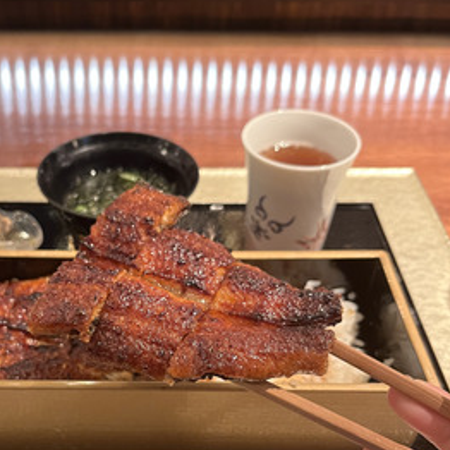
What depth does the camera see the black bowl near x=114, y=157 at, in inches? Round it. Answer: 26
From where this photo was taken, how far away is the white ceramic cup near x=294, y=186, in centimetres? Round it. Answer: 58
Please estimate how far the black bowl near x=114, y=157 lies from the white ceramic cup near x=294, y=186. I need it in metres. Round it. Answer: 0.14
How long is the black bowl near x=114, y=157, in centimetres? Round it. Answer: 11
